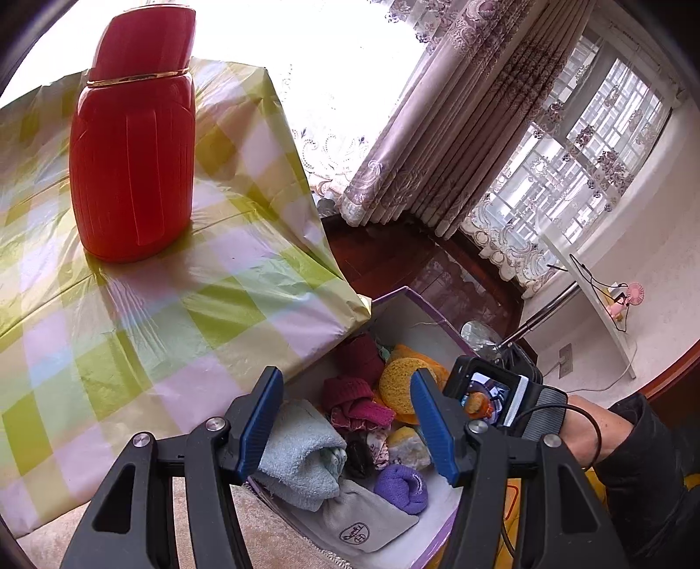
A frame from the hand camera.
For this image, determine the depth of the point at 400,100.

about 34.1in

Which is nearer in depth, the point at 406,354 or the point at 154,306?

the point at 154,306

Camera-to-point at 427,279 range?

about 58.9in

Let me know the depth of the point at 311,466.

about 8.1in

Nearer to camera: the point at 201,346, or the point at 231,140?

the point at 201,346

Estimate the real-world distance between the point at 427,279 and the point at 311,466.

about 55.7in

